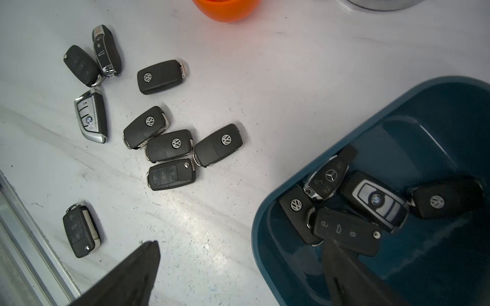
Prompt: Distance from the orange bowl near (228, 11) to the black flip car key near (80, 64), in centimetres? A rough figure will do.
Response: 24 centimetres

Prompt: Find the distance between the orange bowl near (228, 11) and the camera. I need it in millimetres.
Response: 197 millimetres

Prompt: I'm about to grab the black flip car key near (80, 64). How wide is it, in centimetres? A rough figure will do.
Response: 4 centimetres

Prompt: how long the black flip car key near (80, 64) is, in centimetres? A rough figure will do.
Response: 7 centimetres

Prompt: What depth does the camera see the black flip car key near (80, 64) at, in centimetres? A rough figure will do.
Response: 26 centimetres

